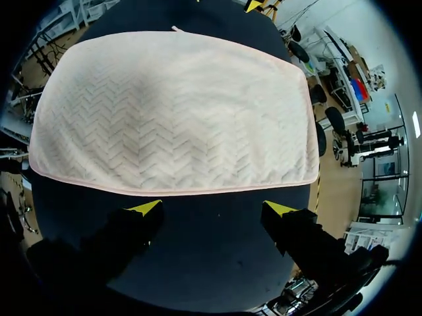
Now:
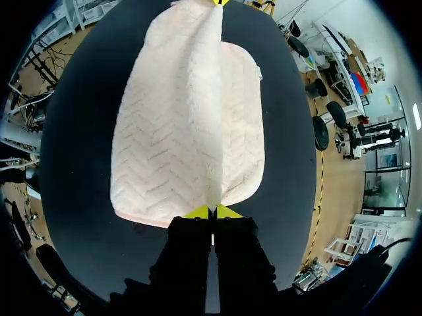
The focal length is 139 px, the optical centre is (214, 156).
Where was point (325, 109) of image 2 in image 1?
[323, 115]
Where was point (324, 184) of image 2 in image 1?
[320, 191]
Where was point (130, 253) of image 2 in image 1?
hidden
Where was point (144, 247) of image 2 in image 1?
hidden
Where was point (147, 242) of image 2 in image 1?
hidden
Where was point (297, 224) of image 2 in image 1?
hidden
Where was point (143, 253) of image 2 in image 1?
hidden
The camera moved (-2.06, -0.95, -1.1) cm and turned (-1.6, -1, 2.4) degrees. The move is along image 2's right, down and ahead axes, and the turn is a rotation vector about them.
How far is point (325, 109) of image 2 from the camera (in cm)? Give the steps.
Same point in image 1: (323, 115)
Lens distortion: too large to triangulate
Depth ≈ 133.6 cm
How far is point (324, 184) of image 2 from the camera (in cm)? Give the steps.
Same point in image 1: (320, 191)
Lens distortion: too large to triangulate
Depth ≈ 129.8 cm
